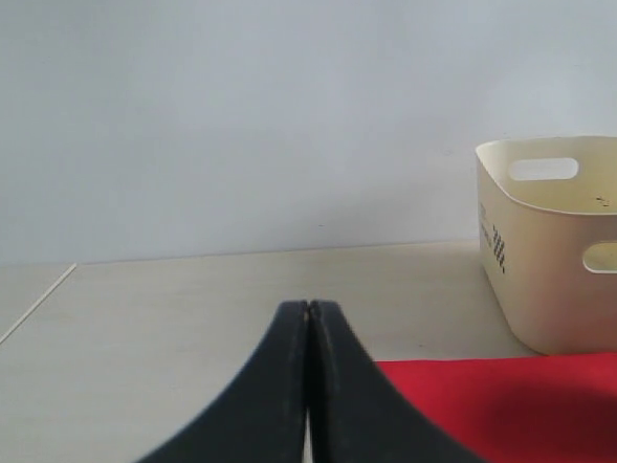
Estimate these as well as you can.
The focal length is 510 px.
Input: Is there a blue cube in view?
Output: No.
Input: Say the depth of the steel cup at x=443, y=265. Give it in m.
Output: Not in this picture.
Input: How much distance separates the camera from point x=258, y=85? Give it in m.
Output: 0.625
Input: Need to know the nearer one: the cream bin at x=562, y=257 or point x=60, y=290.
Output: cream bin at x=562, y=257
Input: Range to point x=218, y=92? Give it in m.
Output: 0.632
